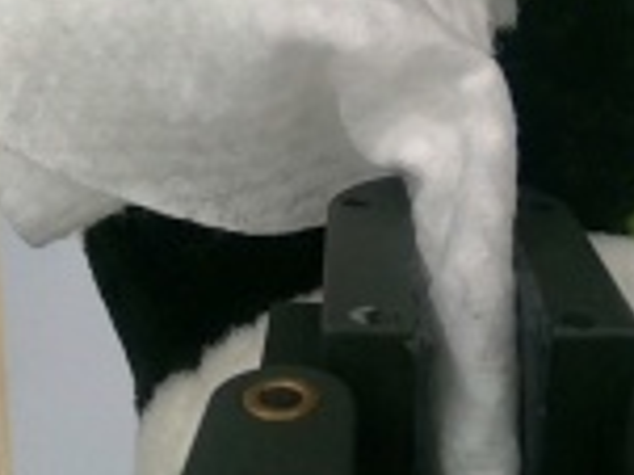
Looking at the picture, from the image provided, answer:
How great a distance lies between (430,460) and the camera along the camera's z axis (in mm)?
86

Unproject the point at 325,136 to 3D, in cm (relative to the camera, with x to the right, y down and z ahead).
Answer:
(0.1, -1.1, 10.0)

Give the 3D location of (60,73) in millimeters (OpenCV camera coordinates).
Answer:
(-28, -18, 100)

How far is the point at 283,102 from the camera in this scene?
0.10 m

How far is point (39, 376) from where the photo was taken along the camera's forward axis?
10.85 inches

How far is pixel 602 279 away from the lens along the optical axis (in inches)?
3.23

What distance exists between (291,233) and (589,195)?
0.142 ft

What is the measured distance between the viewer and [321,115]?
0.318 feet

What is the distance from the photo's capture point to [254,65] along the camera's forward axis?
94 mm

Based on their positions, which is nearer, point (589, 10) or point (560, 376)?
point (560, 376)

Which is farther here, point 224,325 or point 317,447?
point 224,325

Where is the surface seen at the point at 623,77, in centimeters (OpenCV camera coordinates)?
(4.2, -2.2, 12.3)

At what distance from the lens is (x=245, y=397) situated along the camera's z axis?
0.07 meters

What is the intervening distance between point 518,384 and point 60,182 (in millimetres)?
62

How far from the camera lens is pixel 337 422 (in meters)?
0.07

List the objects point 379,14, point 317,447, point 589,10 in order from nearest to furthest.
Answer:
point 317,447 < point 379,14 < point 589,10

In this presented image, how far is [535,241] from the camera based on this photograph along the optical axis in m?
0.09

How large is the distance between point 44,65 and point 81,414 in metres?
0.18

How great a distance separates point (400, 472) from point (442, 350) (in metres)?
0.01

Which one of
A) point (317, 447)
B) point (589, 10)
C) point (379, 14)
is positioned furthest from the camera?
point (589, 10)
